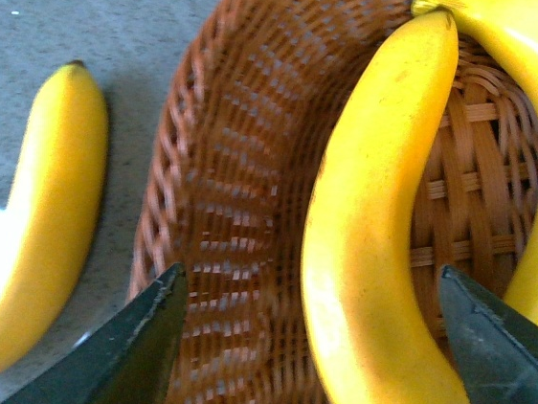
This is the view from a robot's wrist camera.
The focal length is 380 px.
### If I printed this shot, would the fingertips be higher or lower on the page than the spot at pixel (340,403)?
Higher.

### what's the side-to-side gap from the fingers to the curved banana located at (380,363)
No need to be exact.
Right 0.02 meters.

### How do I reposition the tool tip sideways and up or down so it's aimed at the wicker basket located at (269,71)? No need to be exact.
Left 0.01 meters; up 0.03 meters.

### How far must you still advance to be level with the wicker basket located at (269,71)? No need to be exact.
0.10 meters.

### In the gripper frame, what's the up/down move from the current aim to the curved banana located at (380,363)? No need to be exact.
Down 0.04 meters.

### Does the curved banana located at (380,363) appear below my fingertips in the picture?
Yes.

